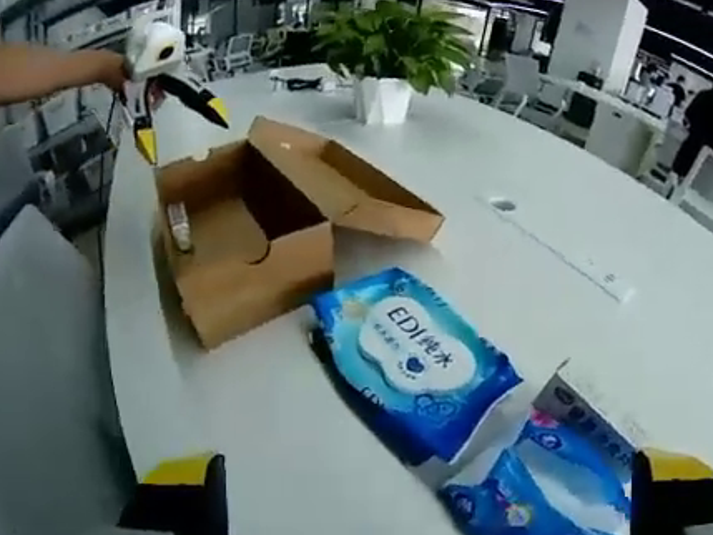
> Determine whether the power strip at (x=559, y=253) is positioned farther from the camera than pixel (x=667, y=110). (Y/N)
N
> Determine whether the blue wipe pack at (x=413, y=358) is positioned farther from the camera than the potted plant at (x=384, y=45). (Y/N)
N
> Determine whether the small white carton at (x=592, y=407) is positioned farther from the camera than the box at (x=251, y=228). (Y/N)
N
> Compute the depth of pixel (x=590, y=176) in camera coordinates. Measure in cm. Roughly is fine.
about 69 centimetres
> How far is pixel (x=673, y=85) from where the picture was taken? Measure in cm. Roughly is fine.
about 324 centimetres
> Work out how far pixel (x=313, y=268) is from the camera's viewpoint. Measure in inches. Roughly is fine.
about 14 inches
